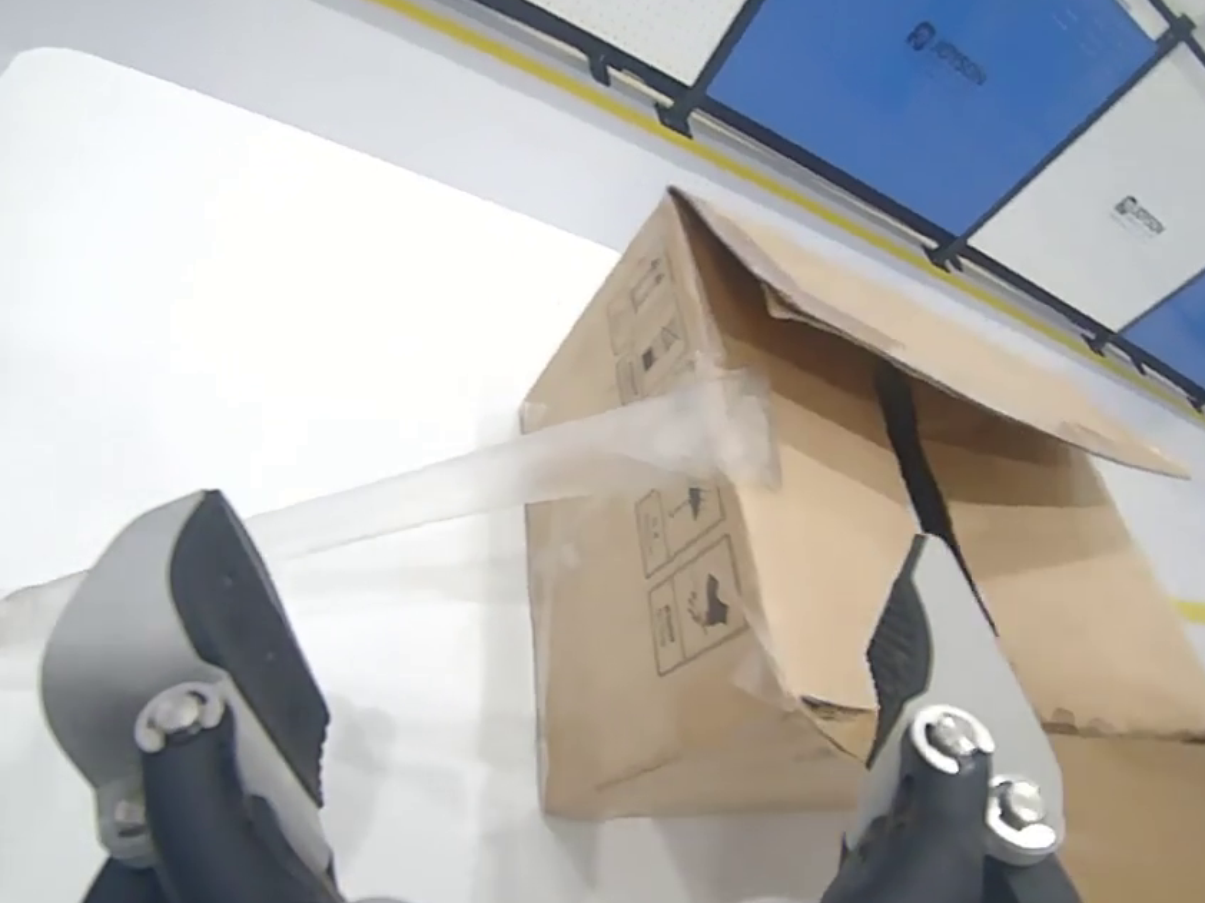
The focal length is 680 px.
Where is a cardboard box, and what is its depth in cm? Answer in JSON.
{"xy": [703, 623], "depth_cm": 22.4}
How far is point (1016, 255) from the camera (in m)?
2.90
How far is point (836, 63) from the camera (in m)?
2.23
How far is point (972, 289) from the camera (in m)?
2.87
